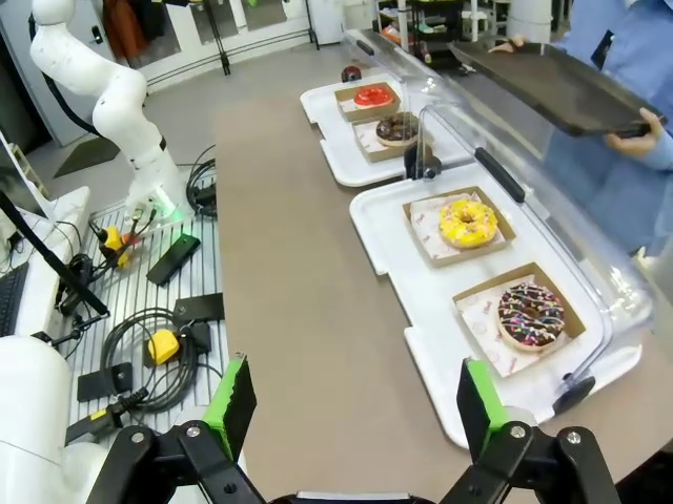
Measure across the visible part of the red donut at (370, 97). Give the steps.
Actual span ≈ 9.1 cm
Edge pixels: (353, 100), (390, 94)
Span in pixels = √((390 − 353)² + (100 − 94)²) = 37 px
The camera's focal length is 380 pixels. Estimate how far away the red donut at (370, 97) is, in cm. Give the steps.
Distance = focal length × actual span / span in pixels = 380 × 9.1 / 37 = 93.5 cm
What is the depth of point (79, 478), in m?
0.281
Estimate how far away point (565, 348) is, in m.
0.424
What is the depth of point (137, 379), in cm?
67.1
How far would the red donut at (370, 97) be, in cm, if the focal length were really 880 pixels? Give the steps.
Distance = focal length × actual span / span in pixels = 880 × 9.1 / 37 = 216.4 cm
